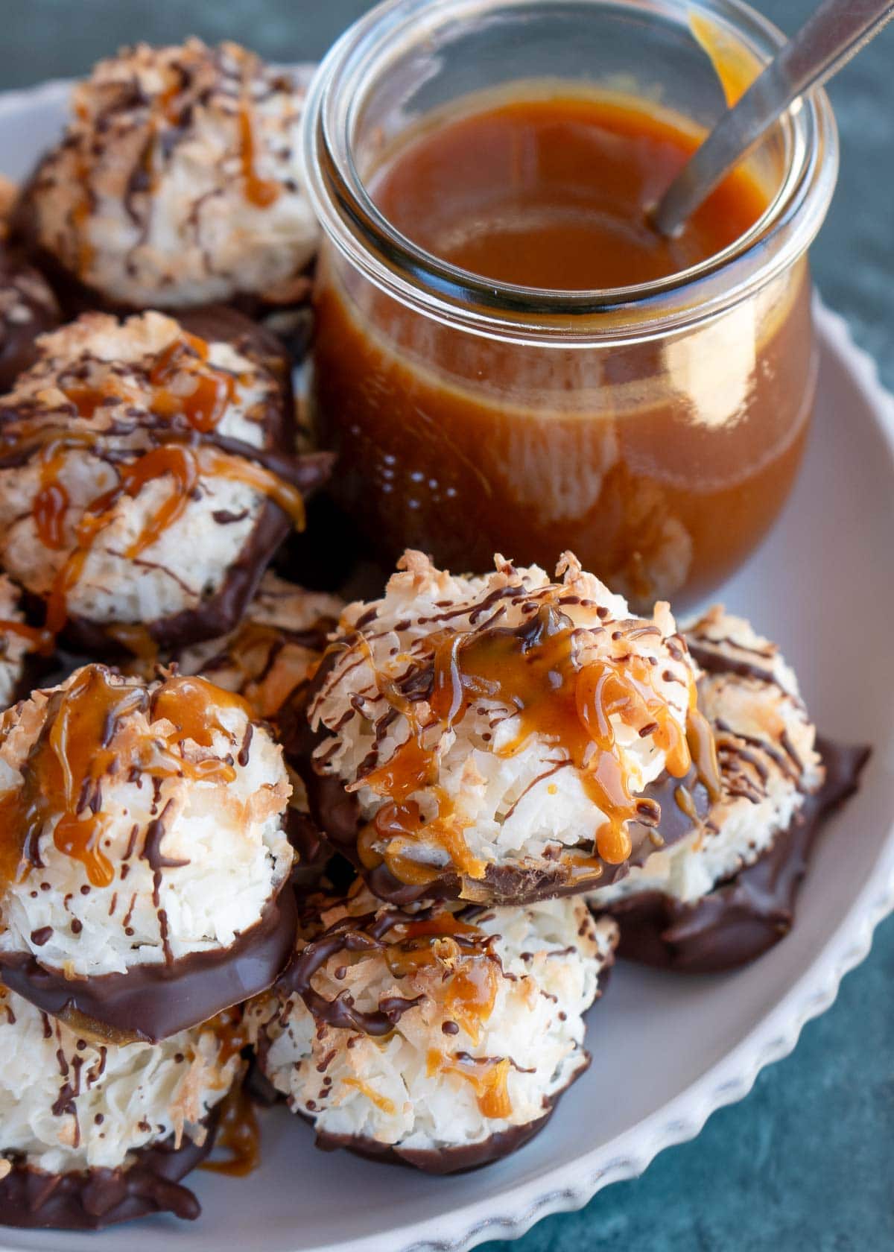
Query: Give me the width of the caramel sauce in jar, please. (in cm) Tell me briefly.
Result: Around 7.5 centimeters across.
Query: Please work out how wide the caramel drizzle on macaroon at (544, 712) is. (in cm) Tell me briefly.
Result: Approximately 4.0 centimeters.
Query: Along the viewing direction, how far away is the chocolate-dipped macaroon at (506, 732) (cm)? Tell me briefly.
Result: Its depth is about 24.1 centimeters.
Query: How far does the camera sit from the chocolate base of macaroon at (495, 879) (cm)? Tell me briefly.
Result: 24.5 centimeters from the camera.
